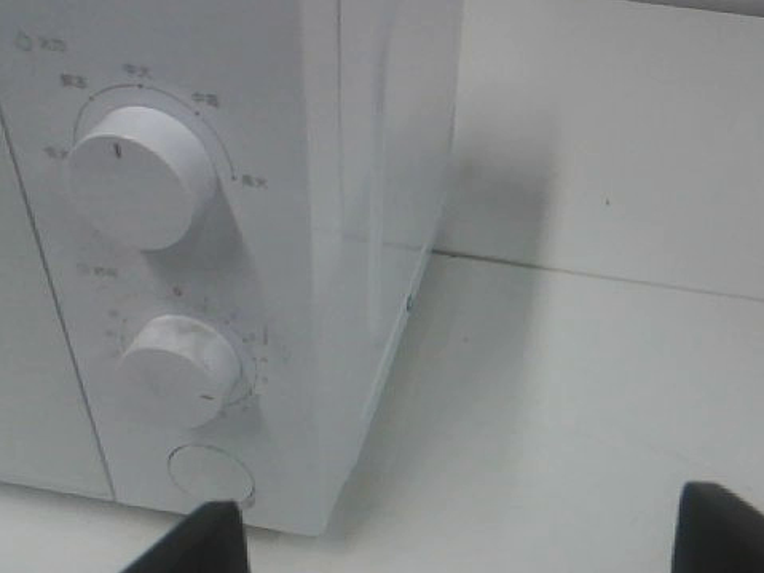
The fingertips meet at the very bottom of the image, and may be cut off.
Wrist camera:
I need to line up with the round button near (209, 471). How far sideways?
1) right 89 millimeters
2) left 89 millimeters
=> 2
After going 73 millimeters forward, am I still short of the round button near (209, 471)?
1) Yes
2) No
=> 1
